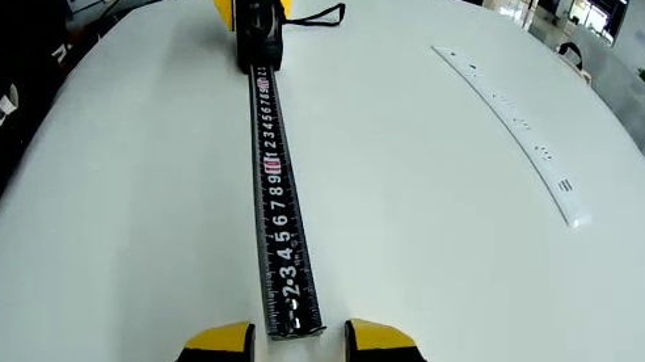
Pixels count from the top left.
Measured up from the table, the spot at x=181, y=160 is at 0 millimeters.
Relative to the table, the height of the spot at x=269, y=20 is 54 millimeters.
